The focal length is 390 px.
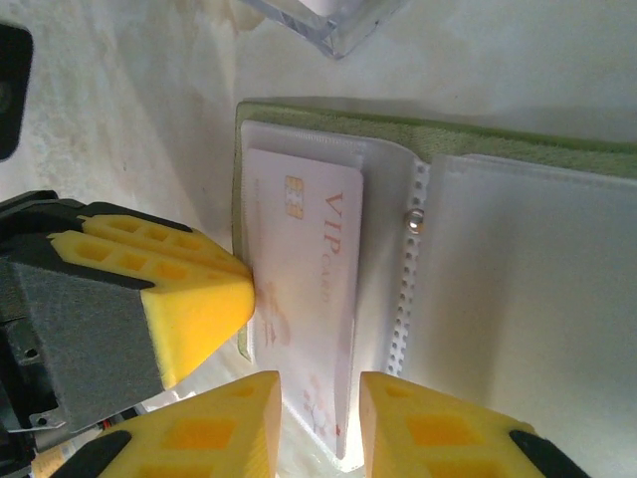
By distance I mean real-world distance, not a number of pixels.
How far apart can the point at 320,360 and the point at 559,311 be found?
0.208 ft

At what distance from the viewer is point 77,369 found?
0.114 meters

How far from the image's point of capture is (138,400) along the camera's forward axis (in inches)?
4.77

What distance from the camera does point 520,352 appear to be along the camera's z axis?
0.282 feet

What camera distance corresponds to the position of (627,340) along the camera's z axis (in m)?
0.071

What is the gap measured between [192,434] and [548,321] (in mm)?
73

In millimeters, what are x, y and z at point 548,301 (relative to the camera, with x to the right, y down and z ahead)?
(47, 12, 80)

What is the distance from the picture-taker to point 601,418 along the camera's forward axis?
0.077m

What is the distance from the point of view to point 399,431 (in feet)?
0.212

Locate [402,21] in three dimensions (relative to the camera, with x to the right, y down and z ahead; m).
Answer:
(0.019, -0.051, 0.090)

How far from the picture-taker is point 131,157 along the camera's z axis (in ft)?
0.733

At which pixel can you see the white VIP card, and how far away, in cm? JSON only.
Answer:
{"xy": [309, 259], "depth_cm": 10.9}

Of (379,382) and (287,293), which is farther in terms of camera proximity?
(287,293)

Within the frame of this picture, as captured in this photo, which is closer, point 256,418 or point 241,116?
point 256,418

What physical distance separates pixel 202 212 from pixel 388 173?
0.110 metres

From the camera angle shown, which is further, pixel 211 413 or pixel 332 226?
pixel 332 226

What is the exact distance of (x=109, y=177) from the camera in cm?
25.7

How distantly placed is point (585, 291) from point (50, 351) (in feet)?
0.444
